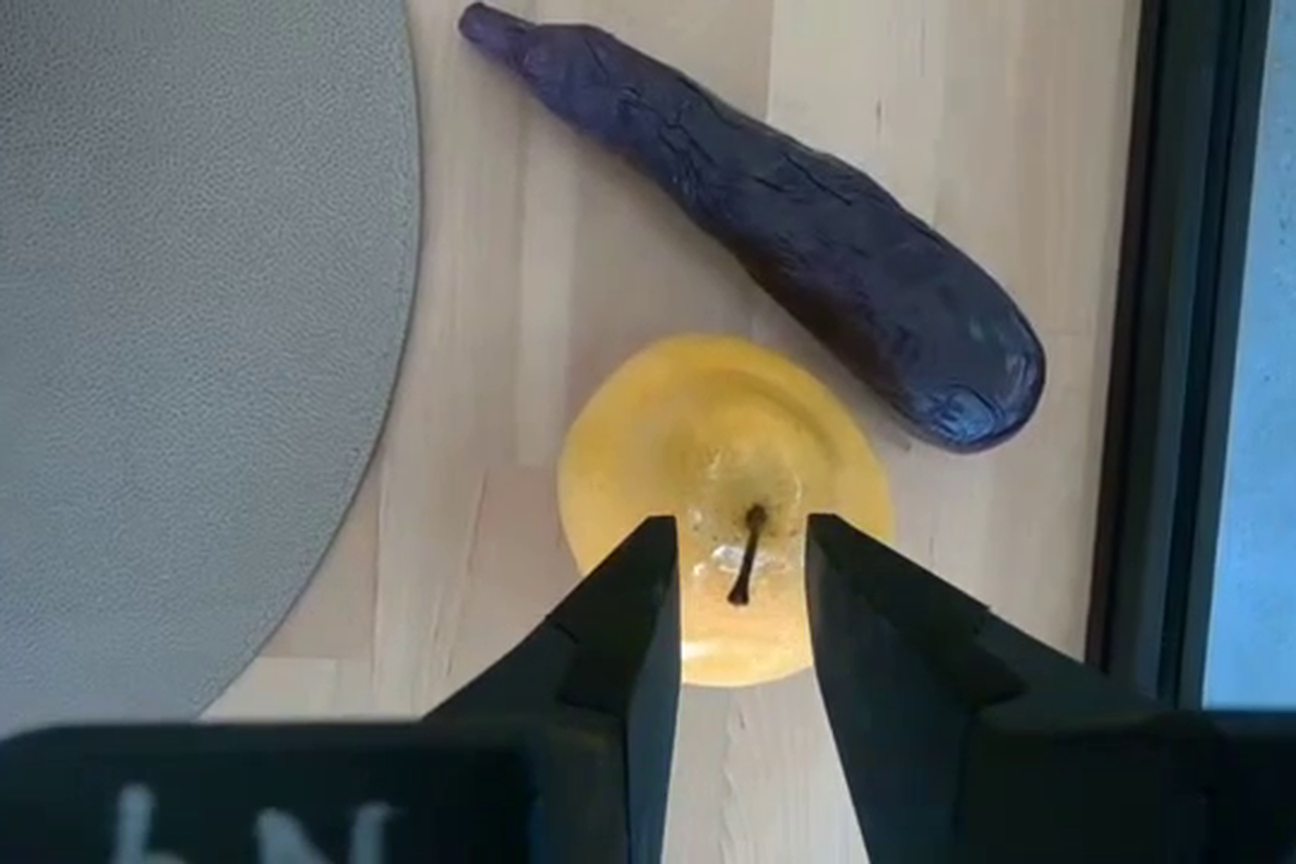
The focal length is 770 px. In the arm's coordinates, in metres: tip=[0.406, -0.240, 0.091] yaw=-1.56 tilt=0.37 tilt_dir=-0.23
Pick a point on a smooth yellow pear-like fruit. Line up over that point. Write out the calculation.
Smooth yellow pear-like fruit: at (721, 469)
Spot straight below the gripper: (713, 541)
Error right in the picture ≈ 0.001 m
Error up in the picture ≈ 0.012 m
Picture right, in the arm's axes = (cos(yaw), sin(yaw)) = (cos(-1.56), sin(-1.56)) = (0.011, -1.000)
Picture up, in the arm's axes = (-sin(yaw), cos(yaw)) = (1.000, 0.011)
Move = error right · picture right + error up · picture up = 0.001 · (0.011, -1.000) + 0.012 · (1.000, 0.011) = (0.012, -0.001) m
Target = tip + move = (0.406, -0.240) + (0.012, -0.001) = (0.418, -0.241) m
Length of the move = √(0.012² + (-0.001)²) = 0.012 m
Lined up already (within 0.02 m)? 0.012 < 0.02, so yes
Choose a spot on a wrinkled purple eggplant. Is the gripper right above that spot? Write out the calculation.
Wrinkled purple eggplant: at (769, 219)
Spot straight below the gripper: (713, 541)
Error right in the picture ≈ 0.020 m
Error up in the picture ≈ 0.066 m
Picture right, in the arm's axes = (cos(yaw), sin(yaw)) = (cos(-1.56), sin(-1.56)) = (0.011, -1.000)
Picture up, in the arm's axes = (-sin(yaw), cos(yaw)) = (1.000, 0.011)
Move = error right · picture right + error up · picture up = 0.020 · (0.011, -1.000) + 0.066 · (1.000, 0.011) = (0.066, -0.019) m
Target = tip + move = (0.406, -0.240) + (0.066, -0.019) = (0.472, -0.259) m
Length of the move = √(0.066² + (-0.019)²) = 0.069 m
Lined up (within 0.02 m)? 0.069 ≥ 0.02, so no
